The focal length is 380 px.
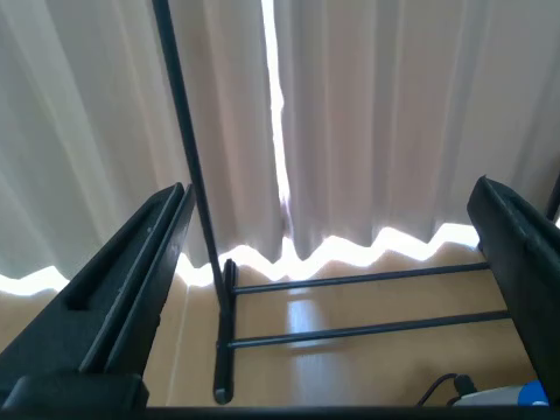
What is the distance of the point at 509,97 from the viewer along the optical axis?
0.849 meters

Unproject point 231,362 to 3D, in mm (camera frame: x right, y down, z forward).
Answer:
(-110, 345, 870)

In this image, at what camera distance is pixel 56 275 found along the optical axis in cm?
112.1

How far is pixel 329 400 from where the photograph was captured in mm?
785

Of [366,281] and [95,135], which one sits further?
[366,281]

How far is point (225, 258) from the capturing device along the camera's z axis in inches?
44.19

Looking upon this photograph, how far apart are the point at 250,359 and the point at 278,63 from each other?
65.3 cm

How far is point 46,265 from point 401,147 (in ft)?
3.354

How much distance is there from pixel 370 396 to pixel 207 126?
687 mm

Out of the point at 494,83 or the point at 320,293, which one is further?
the point at 320,293

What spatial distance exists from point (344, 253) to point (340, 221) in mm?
106

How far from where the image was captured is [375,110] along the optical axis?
829 millimetres

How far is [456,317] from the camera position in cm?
90.1

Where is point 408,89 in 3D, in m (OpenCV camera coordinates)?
(0.286, -0.270, 0.829)

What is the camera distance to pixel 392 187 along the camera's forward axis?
990 mm

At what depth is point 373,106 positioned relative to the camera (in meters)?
0.822

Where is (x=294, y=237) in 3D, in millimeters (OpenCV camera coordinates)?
(39, 72, 1036)

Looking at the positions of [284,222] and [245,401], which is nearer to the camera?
[245,401]

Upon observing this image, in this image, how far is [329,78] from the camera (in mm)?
813

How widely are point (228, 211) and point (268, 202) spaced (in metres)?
0.137

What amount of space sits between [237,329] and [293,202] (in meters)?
0.347
